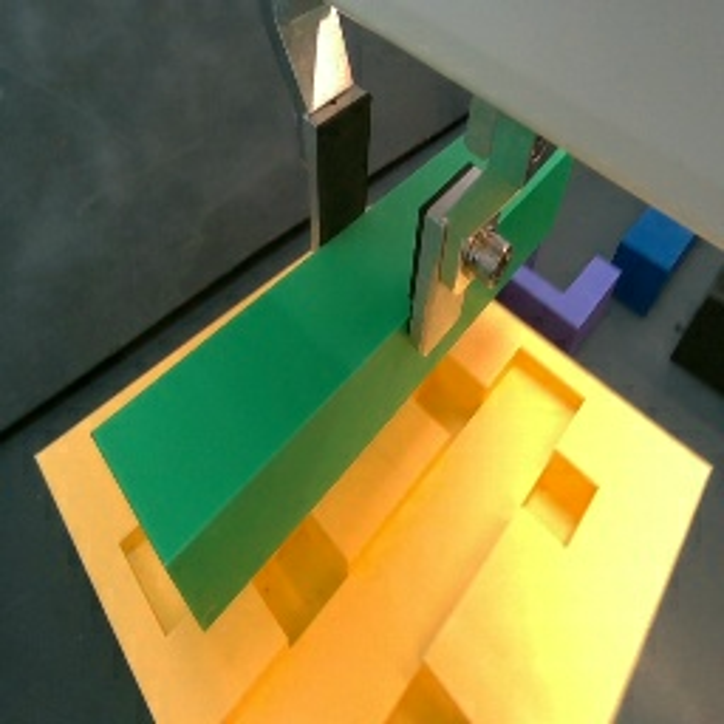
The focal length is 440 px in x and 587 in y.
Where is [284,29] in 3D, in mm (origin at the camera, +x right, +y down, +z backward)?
(-18, -64, -112)

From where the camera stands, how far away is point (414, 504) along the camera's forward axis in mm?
211

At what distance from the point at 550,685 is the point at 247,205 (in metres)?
0.32

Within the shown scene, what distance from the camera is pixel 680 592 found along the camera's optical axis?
236 millimetres

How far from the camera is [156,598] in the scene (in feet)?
0.61

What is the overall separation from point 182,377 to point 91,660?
0.16 m

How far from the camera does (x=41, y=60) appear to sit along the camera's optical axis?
28.7 centimetres

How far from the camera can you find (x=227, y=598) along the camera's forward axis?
12.3 centimetres

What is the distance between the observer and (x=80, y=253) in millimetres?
297

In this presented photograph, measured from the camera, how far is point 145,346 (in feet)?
1.06

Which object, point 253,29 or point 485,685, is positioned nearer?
point 485,685

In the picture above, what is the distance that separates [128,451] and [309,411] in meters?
0.04

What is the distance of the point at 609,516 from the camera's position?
7.86 inches

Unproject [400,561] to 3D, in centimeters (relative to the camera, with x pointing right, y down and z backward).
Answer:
(2.1, 6.6, -19.7)

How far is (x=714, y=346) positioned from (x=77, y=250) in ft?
1.42

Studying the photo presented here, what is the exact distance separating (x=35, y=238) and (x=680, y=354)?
0.45 meters

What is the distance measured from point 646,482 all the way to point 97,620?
275 millimetres

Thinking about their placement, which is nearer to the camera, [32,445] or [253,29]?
[32,445]

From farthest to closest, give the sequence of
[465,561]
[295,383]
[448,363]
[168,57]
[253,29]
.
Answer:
[253,29] > [168,57] > [448,363] > [465,561] > [295,383]

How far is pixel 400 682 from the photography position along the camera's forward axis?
171 mm

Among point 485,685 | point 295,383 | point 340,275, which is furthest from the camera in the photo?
point 485,685

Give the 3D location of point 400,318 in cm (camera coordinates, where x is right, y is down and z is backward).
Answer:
(1.4, -1.1, -13.4)

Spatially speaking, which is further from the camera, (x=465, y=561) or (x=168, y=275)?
(x=168, y=275)
